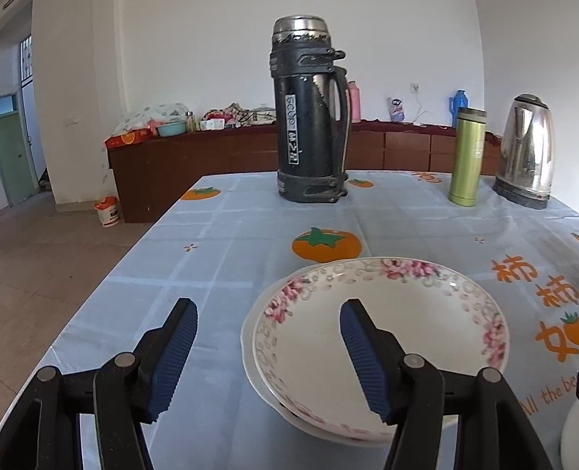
> What is the distance between the camera and pixel [33, 234] in mm?
2335
> What's the distance to pixel [57, 154] from the camera position in mm?
2582
> Say the depth of pixel [289, 143]. (in mm)
465
> Tell me if pixel [231, 444] is farther away than pixel [120, 143]. Yes or no?
No.
> How far does pixel [286, 438] lie from the point of view of this shot in mm?
147
